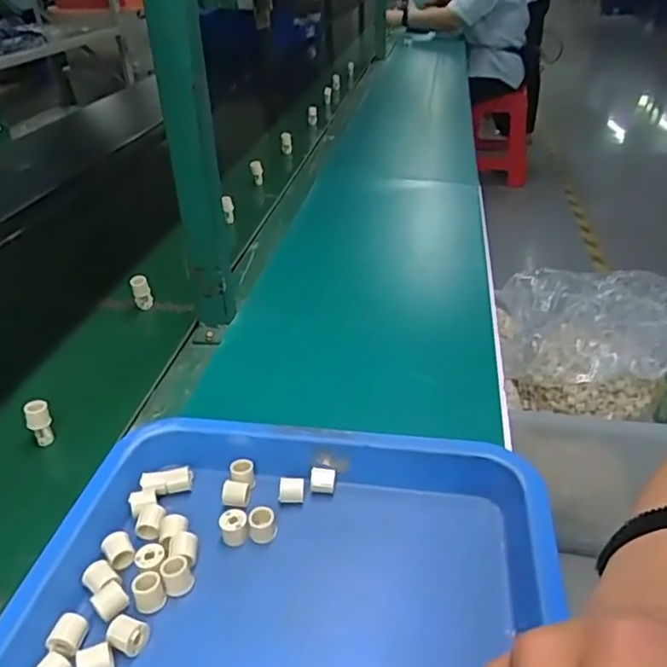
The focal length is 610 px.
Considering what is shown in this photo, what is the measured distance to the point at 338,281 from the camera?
3.347 ft

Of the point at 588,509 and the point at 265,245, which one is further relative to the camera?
the point at 588,509

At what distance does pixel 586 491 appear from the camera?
1277 millimetres

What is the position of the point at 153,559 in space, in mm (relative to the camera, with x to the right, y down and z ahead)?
(-127, 158, 430)

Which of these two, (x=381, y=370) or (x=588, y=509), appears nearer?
(x=381, y=370)

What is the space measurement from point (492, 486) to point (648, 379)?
3.027ft

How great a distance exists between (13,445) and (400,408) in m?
0.654

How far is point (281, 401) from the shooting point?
104.2 centimetres

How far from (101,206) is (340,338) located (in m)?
1.209

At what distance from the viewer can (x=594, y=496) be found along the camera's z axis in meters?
1.277

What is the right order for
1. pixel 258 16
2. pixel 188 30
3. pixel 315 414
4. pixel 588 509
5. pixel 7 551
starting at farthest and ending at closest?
pixel 258 16 → pixel 588 509 → pixel 315 414 → pixel 188 30 → pixel 7 551

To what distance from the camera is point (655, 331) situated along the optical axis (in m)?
1.297

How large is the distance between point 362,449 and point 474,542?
111mm

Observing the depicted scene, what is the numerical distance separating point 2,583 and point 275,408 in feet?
1.999

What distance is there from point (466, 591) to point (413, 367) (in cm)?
64.8

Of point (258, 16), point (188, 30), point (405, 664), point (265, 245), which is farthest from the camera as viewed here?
point (258, 16)

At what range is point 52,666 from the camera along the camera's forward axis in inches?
14.53

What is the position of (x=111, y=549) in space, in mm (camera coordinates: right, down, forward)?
(-160, 156, 442)

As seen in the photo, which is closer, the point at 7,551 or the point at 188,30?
the point at 7,551

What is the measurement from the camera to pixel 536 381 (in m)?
1.294

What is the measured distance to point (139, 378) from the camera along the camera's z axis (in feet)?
2.309

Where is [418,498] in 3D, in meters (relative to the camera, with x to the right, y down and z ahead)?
(0.068, 0.133, 0.494)

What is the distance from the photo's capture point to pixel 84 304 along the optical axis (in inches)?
34.34
